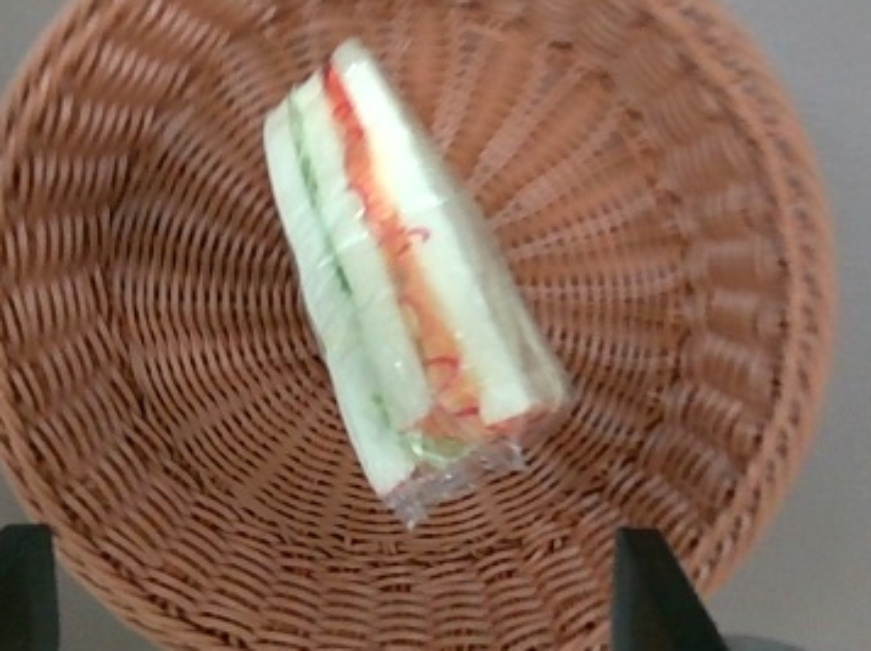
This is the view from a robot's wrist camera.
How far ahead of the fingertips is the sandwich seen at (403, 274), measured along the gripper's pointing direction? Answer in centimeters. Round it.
Measured along the approach axis, the fingertips are short of the sandwich seen at (403, 274) by 11cm.
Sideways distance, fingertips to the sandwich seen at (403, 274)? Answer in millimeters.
The lateral move that lines the hand up with the sandwich seen at (403, 274) is 11mm to the right.
